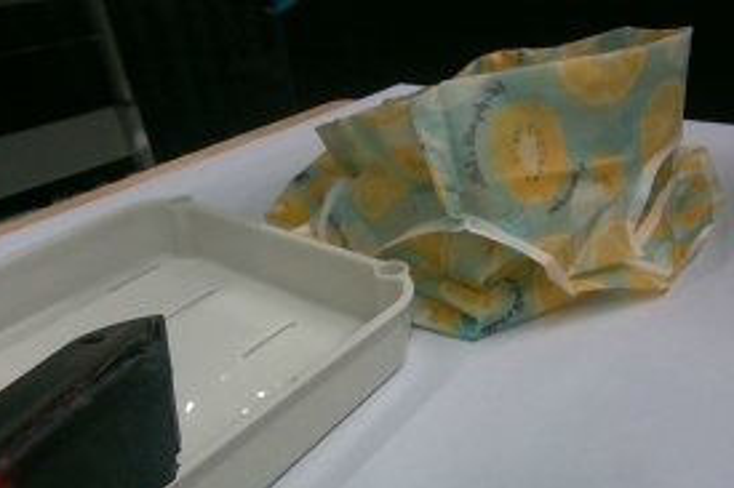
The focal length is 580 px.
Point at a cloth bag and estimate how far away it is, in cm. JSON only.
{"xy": [516, 180], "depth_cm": 27.1}
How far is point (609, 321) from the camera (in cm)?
30.0
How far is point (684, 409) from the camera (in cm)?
24.5
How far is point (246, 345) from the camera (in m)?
0.290
